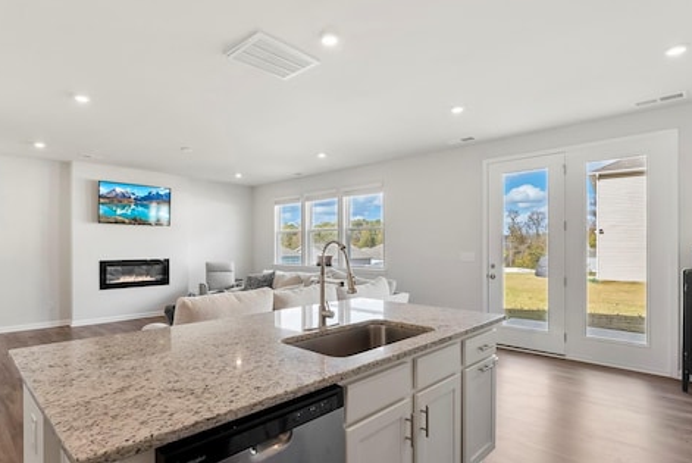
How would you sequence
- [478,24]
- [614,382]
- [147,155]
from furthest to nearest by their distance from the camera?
[147,155]
[614,382]
[478,24]

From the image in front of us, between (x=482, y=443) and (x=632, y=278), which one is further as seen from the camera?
(x=632, y=278)

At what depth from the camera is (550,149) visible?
4.68m

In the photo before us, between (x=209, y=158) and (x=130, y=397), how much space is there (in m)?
5.31

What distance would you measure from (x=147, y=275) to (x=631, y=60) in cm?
708

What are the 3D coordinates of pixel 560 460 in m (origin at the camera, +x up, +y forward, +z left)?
(-1.39, 2.41, -1.28)

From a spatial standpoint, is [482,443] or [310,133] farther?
[310,133]

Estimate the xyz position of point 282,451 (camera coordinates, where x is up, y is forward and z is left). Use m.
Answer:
(-0.64, 1.11, 0.19)

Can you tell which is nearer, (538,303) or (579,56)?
(579,56)

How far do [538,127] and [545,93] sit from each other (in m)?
1.10

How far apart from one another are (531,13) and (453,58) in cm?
60

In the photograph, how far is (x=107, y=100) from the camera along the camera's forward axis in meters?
3.48

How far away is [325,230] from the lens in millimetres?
7326

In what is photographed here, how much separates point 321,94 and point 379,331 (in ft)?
7.29

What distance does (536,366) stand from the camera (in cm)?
421

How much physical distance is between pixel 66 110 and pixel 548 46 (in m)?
4.24

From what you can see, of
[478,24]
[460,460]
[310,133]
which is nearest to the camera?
[460,460]

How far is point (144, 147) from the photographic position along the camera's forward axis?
5200 millimetres

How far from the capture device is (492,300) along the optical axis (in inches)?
197

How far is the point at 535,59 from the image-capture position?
2923 millimetres

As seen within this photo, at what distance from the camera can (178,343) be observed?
166 cm

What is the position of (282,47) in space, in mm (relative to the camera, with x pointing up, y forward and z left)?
(1217, 2586, 429)

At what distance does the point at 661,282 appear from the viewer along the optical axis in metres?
3.97
